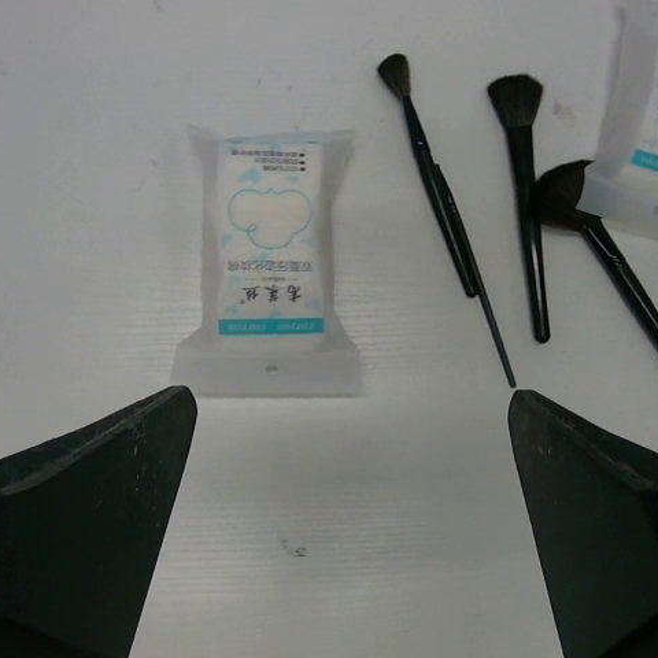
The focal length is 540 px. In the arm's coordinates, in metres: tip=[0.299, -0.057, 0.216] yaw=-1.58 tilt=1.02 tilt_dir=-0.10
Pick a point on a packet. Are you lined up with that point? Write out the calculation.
Packet: at (655, 174)
Where the gripper would land if lowered straight down: (320, 403)
Error right in the image ≈ 0.221 m
Error up in the image ≈ 0.153 m
Image right, in the arm's axes = (cos(yaw), sin(yaw)) = (cos(-1.58), sin(-1.58)) = (-0.009, -1.000)
Image up, in the arm's axes = (-sin(yaw), cos(yaw)) = (1.000, -0.009)
Move = error right × image right + error up × image up = 0.221 × (-0.009, -1.000) + 0.153 × (1.000, -0.009) = (0.151, -0.222) m
New position = tip + move = (0.299, -0.057) + (0.151, -0.222) = (0.450, -0.279) m
Length of the move = √(0.151² + (-0.222)²) = 0.268 m
Lined up (within 0.02 m)? 0.268 ≥ 0.02, so no
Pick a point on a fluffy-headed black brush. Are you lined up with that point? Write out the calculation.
Fluffy-headed black brush: at (558, 188)
Where the gripper would land if lowered straight down: (320, 403)
Error right in the image ≈ 0.157 m
Error up in the image ≈ 0.144 m
Image right, in the arm's axes = (cos(yaw), sin(yaw)) = (cos(-1.58), sin(-1.58)) = (-0.009, -1.000)
Image up, in the arm's axes = (-sin(yaw), cos(yaw)) = (1.000, -0.009)
Move = error right × image right + error up × image up = 0.157 × (-0.009, -1.000) + 0.144 × (1.000, -0.009) = (0.143, -0.158) m
New position = tip + move = (0.299, -0.057) + (0.143, -0.158) = (0.442, -0.215) m
Length of the move = √(0.143² + (-0.158)²) = 0.213 m
Lined up (within 0.02 m)? 0.213 ≥ 0.02, so no
